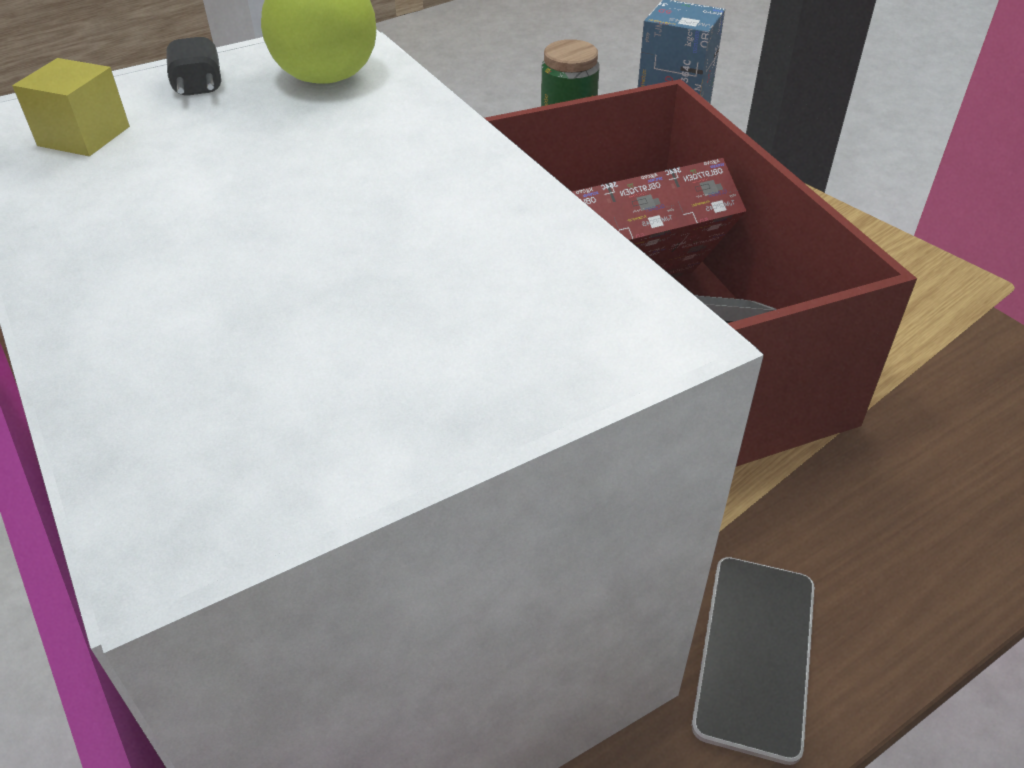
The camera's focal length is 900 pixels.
From the camera, how far is the phone at (756, 662)?

25.8 in

From the camera, how far is the surface at (47, 240)?

19.3 in

From the camera, how far is the block at (72, 106)?

21.0 in

From the camera, how far is the surface at (66, 57)?

123.7 in

